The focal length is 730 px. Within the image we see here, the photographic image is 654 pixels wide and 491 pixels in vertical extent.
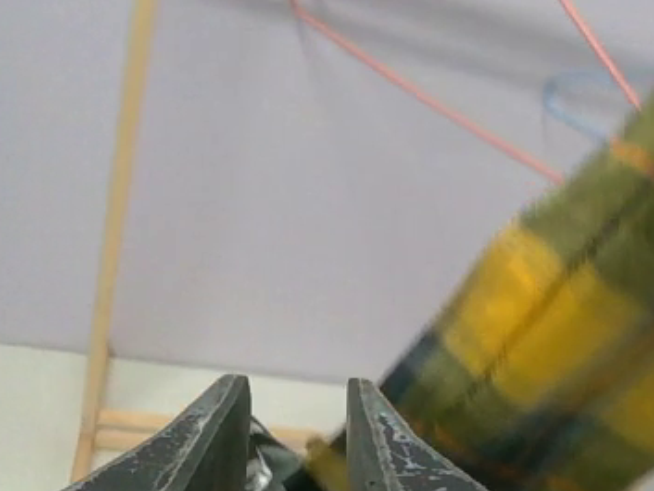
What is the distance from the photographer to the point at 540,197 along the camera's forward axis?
77.4 centimetres

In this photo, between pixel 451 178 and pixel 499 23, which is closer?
pixel 499 23

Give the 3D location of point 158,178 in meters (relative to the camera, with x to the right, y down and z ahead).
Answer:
(-0.161, -0.063, 0.700)

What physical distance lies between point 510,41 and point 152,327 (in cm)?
46.2

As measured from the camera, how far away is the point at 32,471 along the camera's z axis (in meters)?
0.621

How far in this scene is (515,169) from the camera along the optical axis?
754 millimetres

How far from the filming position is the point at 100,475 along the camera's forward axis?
0.092 metres

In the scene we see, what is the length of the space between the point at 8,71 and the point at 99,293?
214 mm

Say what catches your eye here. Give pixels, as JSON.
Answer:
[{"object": "blue hanger", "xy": [569, 117]}]

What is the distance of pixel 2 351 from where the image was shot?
746mm

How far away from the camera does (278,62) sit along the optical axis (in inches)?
26.12

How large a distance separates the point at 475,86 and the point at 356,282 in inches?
9.36

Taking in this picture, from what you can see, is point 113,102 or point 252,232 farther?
point 252,232

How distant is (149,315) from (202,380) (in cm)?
9.3

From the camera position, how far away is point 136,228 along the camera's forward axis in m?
0.722

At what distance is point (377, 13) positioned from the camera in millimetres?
657

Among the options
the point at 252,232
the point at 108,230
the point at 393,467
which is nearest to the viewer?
the point at 393,467

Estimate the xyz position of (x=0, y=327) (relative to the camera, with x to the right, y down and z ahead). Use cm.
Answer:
(-34.3, 8.6, 75.4)
